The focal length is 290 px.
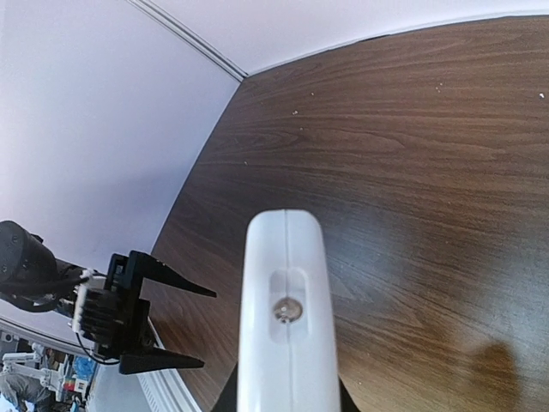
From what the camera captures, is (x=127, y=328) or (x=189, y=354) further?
(x=189, y=354)

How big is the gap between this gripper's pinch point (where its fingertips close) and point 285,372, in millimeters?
52

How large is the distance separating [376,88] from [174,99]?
0.60m

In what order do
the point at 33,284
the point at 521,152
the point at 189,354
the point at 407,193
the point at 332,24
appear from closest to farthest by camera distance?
the point at 33,284 → the point at 521,152 → the point at 407,193 → the point at 189,354 → the point at 332,24

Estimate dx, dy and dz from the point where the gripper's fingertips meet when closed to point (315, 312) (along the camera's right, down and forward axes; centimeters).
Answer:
(0.6, -3.3, -3.8)

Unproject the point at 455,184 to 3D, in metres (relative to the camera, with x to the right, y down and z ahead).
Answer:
(0.180, -0.020, 0.259)

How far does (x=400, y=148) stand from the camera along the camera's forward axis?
12.94 inches

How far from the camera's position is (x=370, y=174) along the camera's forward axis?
13.64 inches

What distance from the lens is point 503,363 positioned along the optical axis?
6.26 inches

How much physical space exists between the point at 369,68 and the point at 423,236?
0.31 meters

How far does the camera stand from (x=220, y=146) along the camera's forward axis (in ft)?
2.34

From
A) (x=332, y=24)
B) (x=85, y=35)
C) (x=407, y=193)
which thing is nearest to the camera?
(x=407, y=193)

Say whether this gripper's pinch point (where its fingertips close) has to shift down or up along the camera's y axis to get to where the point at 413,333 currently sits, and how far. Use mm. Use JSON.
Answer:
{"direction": "down", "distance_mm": 63}

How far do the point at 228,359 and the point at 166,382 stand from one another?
13.27 inches

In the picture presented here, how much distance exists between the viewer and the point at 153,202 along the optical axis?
2.542ft

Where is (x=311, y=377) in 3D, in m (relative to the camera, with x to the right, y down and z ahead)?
(0.006, 0.031, 0.046)

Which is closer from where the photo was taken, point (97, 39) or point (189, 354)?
point (189, 354)

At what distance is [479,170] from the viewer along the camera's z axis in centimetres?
24.5

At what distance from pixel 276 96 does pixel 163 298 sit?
0.51 m

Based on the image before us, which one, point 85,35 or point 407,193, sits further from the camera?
point 85,35

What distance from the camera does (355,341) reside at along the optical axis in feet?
0.87

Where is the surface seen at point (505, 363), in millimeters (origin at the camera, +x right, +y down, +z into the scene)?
(181, 127, 158)

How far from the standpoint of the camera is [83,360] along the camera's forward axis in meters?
0.77

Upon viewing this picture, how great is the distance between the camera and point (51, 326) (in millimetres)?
620

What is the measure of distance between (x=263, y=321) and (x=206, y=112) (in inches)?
34.39

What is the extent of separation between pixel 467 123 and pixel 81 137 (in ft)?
2.70

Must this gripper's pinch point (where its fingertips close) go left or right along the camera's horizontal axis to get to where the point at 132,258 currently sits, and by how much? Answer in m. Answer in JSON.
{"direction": "left", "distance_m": 0.131}
